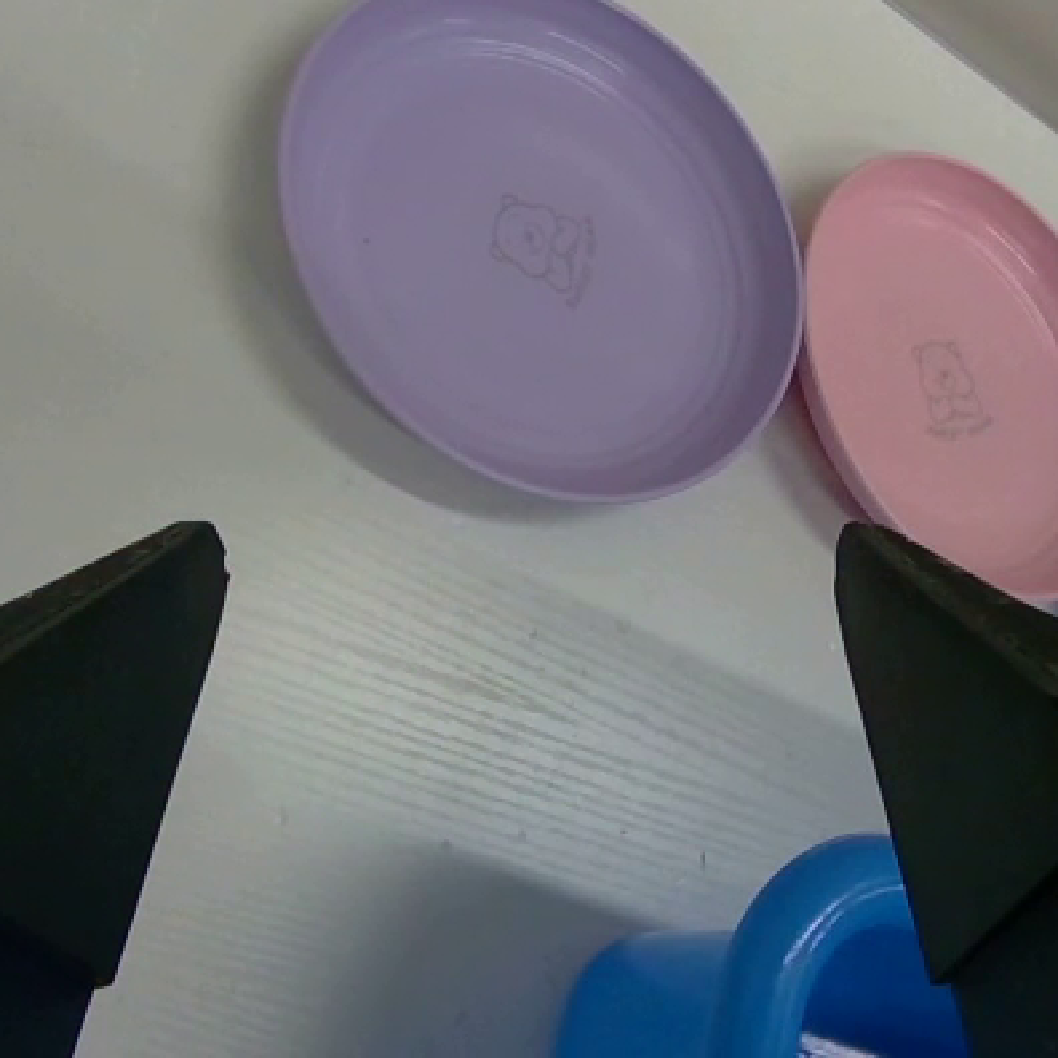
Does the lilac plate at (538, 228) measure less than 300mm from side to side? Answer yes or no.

yes

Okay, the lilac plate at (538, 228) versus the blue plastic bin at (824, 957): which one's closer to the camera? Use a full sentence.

Of the lilac plate at (538, 228) and the blue plastic bin at (824, 957), nearest the camera position is the blue plastic bin.

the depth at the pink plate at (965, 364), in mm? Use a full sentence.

Looking through the camera, the pink plate at (965, 364) is about 465mm away.

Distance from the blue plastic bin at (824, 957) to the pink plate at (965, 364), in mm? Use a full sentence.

Taking depth into account, the pink plate at (965, 364) and the blue plastic bin at (824, 957) are 316mm apart.

